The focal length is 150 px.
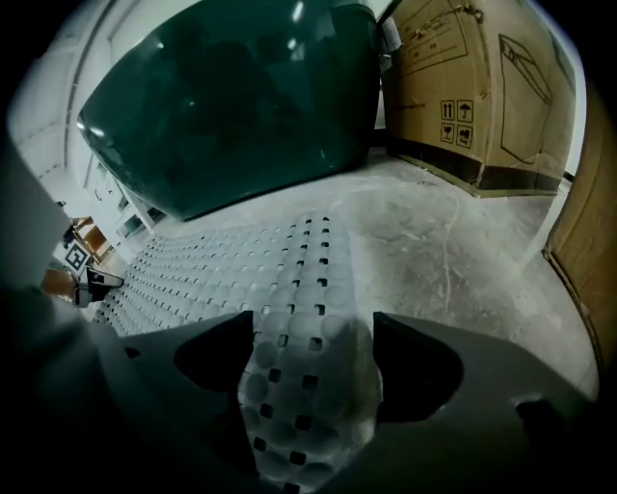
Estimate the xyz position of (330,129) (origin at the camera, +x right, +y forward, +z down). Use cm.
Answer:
(4.8, 29.8, -27.4)

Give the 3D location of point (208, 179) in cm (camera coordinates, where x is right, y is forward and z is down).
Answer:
(-28.1, 33.9, -17.7)

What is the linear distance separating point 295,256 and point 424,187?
0.991 feet

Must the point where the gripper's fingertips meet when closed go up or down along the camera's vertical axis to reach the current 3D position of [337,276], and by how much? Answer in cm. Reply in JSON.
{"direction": "up", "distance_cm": 2.1}

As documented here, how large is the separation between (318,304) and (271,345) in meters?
0.053

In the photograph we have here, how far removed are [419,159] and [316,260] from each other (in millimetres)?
454

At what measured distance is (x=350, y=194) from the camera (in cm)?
28.5

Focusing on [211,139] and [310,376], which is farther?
[211,139]

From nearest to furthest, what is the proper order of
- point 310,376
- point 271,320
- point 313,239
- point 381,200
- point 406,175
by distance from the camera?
point 310,376, point 271,320, point 313,239, point 381,200, point 406,175

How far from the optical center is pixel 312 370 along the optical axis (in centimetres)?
9.0

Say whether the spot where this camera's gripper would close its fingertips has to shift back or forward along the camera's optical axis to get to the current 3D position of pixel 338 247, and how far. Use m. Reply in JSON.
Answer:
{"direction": "forward", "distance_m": 0.061}

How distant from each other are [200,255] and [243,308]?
12.8 cm

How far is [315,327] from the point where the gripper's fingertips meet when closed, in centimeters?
1.9

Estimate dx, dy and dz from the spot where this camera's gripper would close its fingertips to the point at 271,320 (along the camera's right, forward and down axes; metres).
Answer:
(-0.027, 0.010, 0.014)

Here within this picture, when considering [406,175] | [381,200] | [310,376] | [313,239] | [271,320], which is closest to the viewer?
[310,376]

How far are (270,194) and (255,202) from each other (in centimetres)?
4.7

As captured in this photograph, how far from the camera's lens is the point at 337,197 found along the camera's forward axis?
0.941 feet

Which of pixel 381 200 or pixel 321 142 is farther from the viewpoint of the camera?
pixel 321 142

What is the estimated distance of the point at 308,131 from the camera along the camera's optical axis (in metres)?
0.292

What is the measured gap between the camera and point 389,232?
0.179 metres

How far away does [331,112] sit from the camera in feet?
0.870

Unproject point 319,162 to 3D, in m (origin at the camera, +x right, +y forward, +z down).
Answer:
(0.025, 0.359, -0.215)

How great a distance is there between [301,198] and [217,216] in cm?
26.3

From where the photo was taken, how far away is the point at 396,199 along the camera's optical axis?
235 mm

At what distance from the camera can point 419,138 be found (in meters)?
0.302

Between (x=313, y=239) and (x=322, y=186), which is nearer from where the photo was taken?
(x=313, y=239)

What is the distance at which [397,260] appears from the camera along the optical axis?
0.471ft
